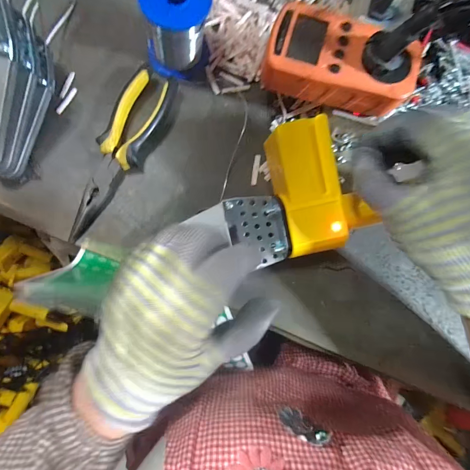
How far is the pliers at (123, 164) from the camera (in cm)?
26.5
